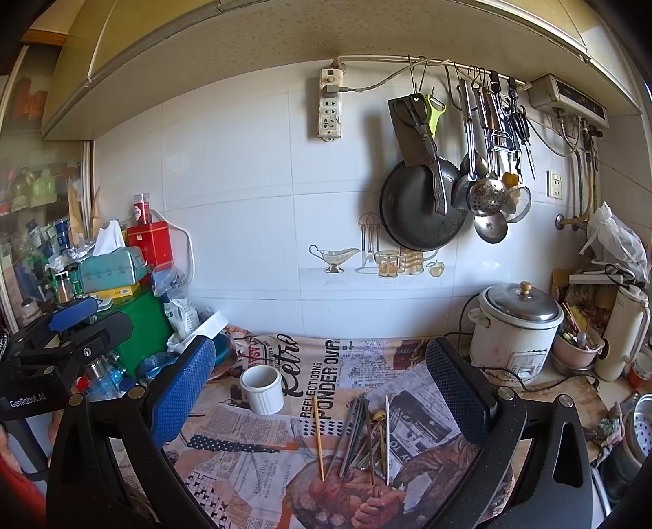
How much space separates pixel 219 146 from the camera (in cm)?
61.9

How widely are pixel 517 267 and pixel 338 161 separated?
0.629m

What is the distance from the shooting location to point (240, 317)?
768 mm

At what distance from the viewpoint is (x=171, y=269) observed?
2.102 feet

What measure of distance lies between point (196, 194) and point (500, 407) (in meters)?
0.792

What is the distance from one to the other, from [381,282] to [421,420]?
1.245 ft

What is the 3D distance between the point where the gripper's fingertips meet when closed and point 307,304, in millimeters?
600

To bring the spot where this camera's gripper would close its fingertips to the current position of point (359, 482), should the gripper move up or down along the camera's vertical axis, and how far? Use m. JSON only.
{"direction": "down", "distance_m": 0.347}

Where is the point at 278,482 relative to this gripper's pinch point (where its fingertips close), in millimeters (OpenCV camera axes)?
(-74, 353, 201)

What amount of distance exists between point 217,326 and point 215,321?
0.015 meters

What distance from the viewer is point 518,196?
0.472 metres

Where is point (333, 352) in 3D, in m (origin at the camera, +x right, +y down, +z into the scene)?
(0.046, 0.255, 0.738)

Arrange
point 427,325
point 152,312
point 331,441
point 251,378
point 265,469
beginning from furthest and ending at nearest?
point 427,325 > point 152,312 > point 251,378 > point 331,441 > point 265,469

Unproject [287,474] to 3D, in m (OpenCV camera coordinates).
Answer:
(-0.057, 0.383, 0.350)

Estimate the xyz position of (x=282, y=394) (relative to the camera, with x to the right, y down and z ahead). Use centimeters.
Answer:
(-8.5, 29.4, 53.2)

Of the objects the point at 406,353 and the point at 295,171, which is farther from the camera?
the point at 406,353

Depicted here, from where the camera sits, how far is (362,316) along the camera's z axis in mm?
713

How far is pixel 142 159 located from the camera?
0.653 m

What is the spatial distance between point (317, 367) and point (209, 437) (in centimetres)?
35.7

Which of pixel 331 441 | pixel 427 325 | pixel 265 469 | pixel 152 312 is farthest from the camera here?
pixel 427 325

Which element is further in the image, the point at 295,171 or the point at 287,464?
the point at 295,171

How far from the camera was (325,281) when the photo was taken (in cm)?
69.7

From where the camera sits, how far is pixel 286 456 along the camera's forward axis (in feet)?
1.292

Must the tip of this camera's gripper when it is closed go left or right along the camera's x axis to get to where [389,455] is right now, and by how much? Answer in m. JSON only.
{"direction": "right", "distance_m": 0.135}

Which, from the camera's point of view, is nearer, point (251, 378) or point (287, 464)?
point (287, 464)

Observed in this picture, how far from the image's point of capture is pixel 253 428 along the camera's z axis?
1.516ft

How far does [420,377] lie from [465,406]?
0.617m
